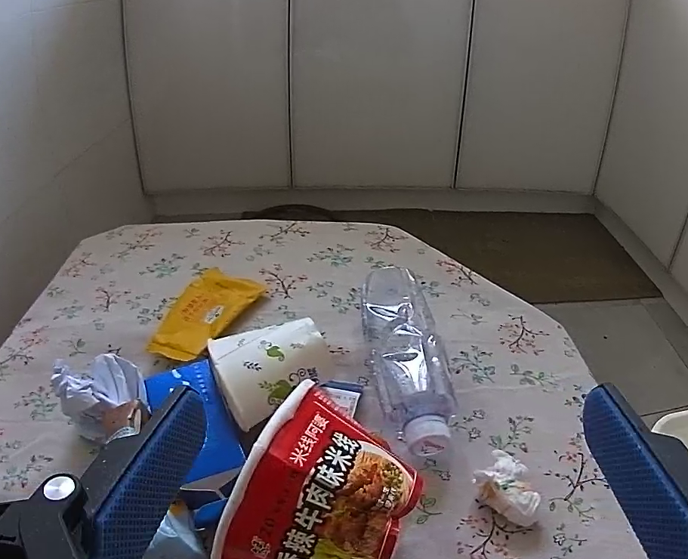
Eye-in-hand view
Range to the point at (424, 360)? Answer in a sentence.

The depth of the point at (424, 360) is 0.344 m.

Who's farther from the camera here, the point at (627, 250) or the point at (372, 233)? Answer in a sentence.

Comparing the point at (627, 250) with the point at (372, 233), the object at greater depth is the point at (627, 250).

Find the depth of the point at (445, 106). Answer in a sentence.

The picture puts the point at (445, 106) at a depth of 1.001 m.

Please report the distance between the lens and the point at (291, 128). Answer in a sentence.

The camera's distance to the point at (291, 128) comes out to 1.033 m.

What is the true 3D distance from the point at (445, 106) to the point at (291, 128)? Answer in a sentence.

The segment joining the point at (445, 106) and the point at (291, 128) has a length of 0.357 m.

